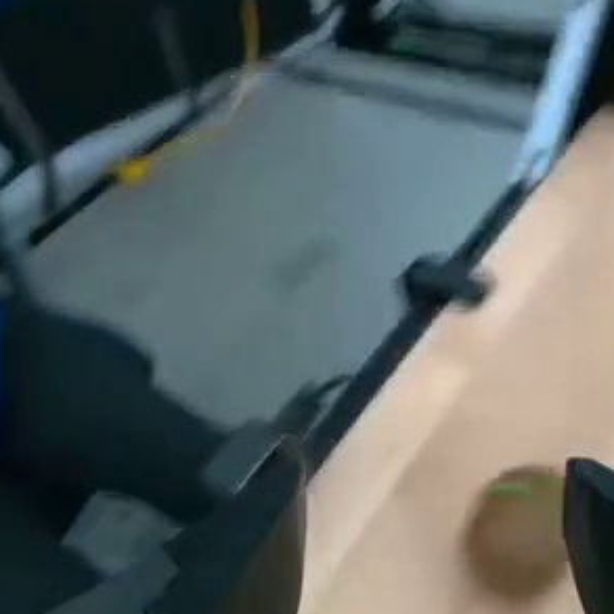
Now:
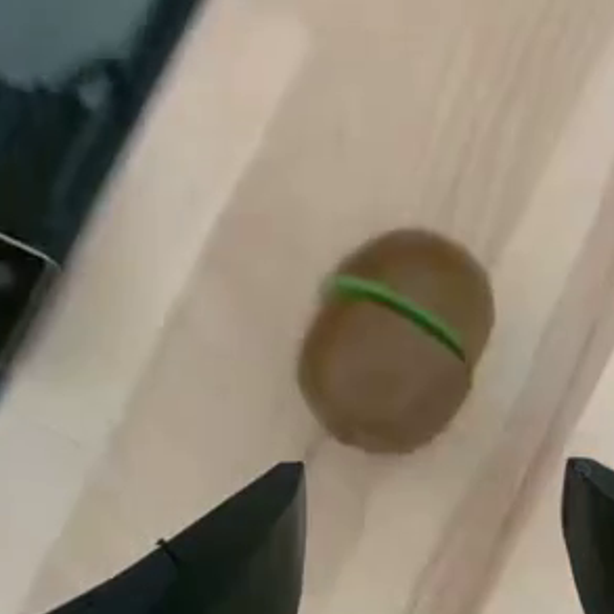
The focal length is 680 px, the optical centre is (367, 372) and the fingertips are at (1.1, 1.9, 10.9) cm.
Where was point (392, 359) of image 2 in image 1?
[527, 536]
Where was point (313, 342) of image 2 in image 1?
[473, 526]
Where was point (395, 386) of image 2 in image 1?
[526, 547]
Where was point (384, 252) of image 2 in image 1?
[523, 473]
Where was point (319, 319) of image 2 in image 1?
[478, 512]
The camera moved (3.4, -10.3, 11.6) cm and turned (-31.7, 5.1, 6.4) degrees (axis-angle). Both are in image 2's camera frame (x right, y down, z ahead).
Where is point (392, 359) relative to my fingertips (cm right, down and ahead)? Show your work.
Match in image 1: (527, 536)
Lens distortion: small
With the camera's turn undone = (527, 536) rotated by (31.7, -5.1, -6.4) degrees = (462, 134)
Parallax in y = 134 - 359 = -225 px
Pixels from centre = 134 - 372 = -238 px
Depth = (focal length * move down - pixels from centre * move ahead) / parallax = (680 * (-10.3) - (-238) * 11.6) / (-225) = (-7004 - (-2760.8)) / (-225) = -4243.2 / (-225) = 18.9 cm
Right of the camera = (x - centre x) * depth / focal length = (392 - 367) * 18.9 / 680 = 0.7 cm
Down from the camera = (y - centre y) * depth / focal length = (359 - 372) * 18.9 / 680 = -0.4 cm
From the fingertips = (right, down, depth) - fingertips = (0.7, -0.4, 18.9) - (1.1, 1.9, 10.9) = (-0.4, -2.3, 8.0) cm
If I closed now, would that point be between the fingertips? no
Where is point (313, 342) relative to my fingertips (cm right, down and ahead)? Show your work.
Match in image 1: (473, 526)
Lens distortion: small
With the camera's turn undone = (473, 526) rotated by (31.7, -5.1, -6.4) degrees = (408, 130)
Parallax in y = 130 - 342 = -212 px
Pixels from centre = 130 - 372 = -242 px
Depth = (focal length * move down - pixels from centre * move ahead) / parallax = (680 * (-10.3) - (-242) * 11.6) / (-212) = (-7004 - (-2807.2)) / (-212) = -4196.8 / (-212) = 19.8 cm
Right of the camera = (x - centre x) * depth / focal length = (313 - 367) * 19.8 / 680 = -1.6 cm
Down from the camera = (y - centre y) * depth / focal length = (342 - 372) * 19.8 / 680 = -0.9 cm
From the fingertips = (right, down, depth) - fingertips = (-1.6, -0.9, 19.8) - (1.1, 1.9, 10.9) = (-2.7, -2.8, 8.9) cm
If I closed now, would that point be between the fingertips? no
